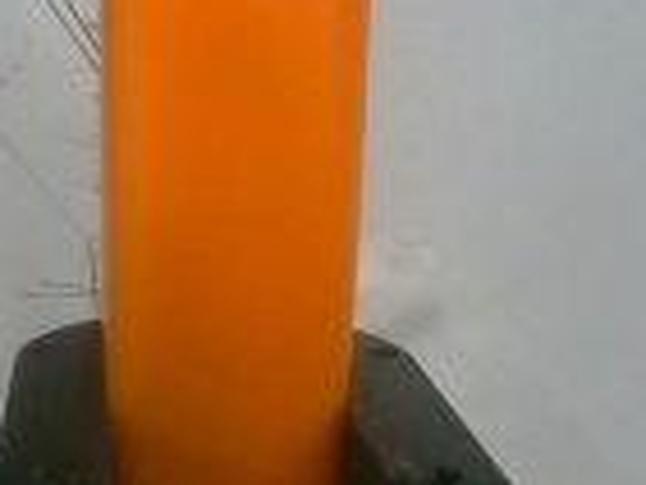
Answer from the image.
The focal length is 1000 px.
Distance of the surface at (176, 194) from the lens, in meters?
Measured from the camera, the surface at (176, 194) is 0.082 m away.
How much distance separates the camera from the surface at (43, 6), in meters?
The depth of the surface at (43, 6) is 0.283 m.
Please tell me the depth of the surface at (20, 295) as seen from the camera. Give it in meters.
In camera coordinates, the surface at (20, 295) has a depth of 0.244 m.
Is the surface at (75, 400) at a shallower depth than the surface at (643, 148)? (Y/N)
Y
